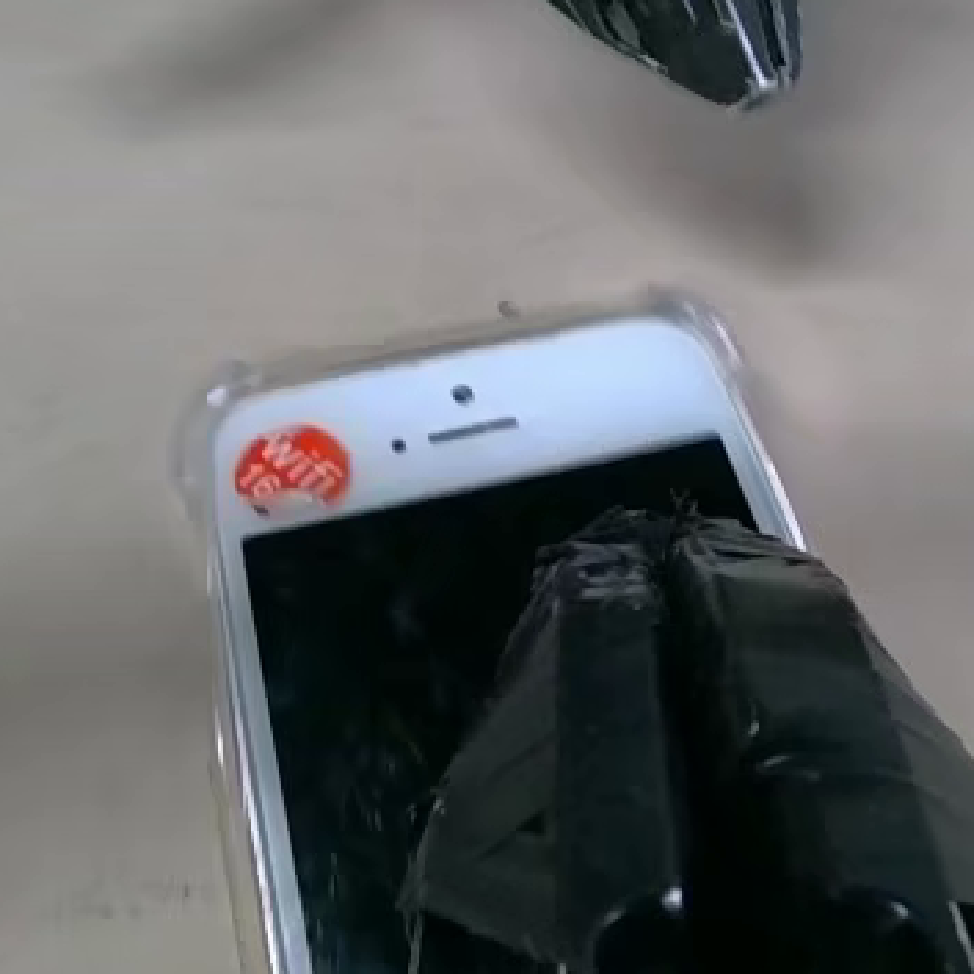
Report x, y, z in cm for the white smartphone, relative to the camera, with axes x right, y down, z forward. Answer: -1.6, 0.2, 10.9
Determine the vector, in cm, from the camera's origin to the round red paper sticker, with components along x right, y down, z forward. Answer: -2.6, -0.1, 11.1
